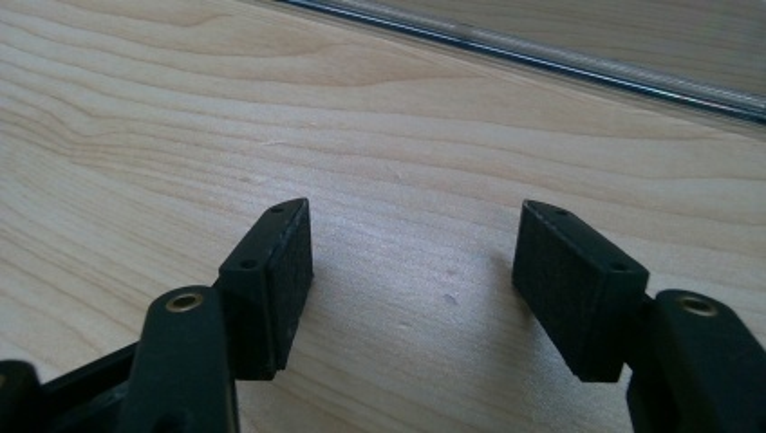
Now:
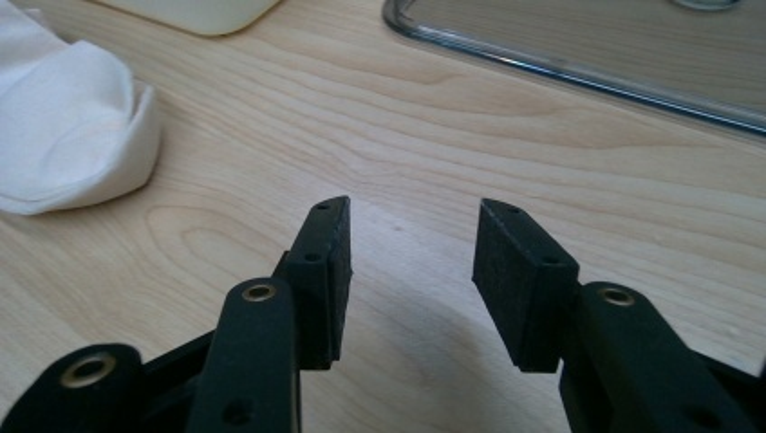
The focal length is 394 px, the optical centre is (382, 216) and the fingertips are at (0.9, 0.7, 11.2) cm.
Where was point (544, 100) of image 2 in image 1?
[314, 37]
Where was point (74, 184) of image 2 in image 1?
out of view
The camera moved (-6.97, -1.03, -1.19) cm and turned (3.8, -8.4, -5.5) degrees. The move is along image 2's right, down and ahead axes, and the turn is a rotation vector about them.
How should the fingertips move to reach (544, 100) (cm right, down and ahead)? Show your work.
Same point in image 1: (314, 37)
Lens distortion: small
Corrected for the turn = (314, 37) rotated by (-3.8, 8.4, 5.5) degrees = (389, 67)
Shift in x = 389 - 544 = -155 px
Pixels from centre = 389 - 382 = 7 px
Depth = (focal length · move right - pixels from centre · move ahead) / shift = (394 · (-6.97) - 7 · (-1.19)) / (-155) = (-2746.18 - (-8.33)) / (-155) = -2737.85 / (-155) = 17.7 cm
Right of the camera = (x - centre x) · depth / focal length = (544 - 382) · 17.7 / 394 = 7.3 cm
Down from the camera = (y - centre y) · depth / focal length = (100 - 216) · 17.7 / 394 = -5.2 cm
From the fingertips = (right, down, depth) - fingertips = (7.3, -5.2, 17.7) - (0.9, 0.7, 11.2) = (6.4, -5.9, 6.5) cm
Would the fingertips close on that exact spot? no
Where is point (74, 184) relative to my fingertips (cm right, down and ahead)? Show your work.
Same point in image 1: out of view, so can't triangulate
Depth by eye ≈ 15.1 cm
Right of the camera = (x - centre x) · depth / focal length = (74 - 382) · 15.1 / 394 = -11.8 cm
Down from the camera = (y - centre y) · depth / focal length = (184 - 216) · 15.1 / 394 = -1.2 cm
From the fingertips = (right, down, depth) - fingertips = (-11.8, -1.2, 15.1) - (0.9, 0.7, 11.2) = (-12.7, -1.9, 3.9) cm
Would the fingertips close on that exact spot? no
